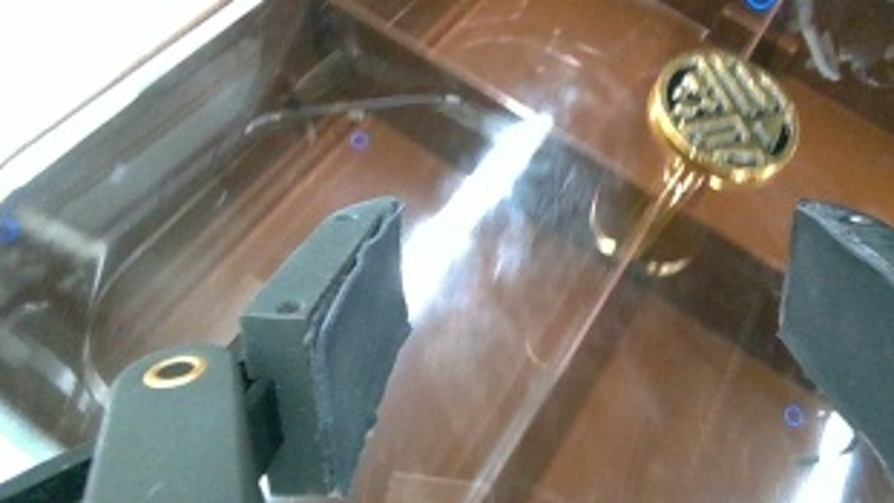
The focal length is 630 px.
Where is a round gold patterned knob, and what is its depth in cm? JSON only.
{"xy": [725, 119], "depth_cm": 13.1}
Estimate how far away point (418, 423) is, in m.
0.178
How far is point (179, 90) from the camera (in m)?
0.165
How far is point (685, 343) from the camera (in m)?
0.203
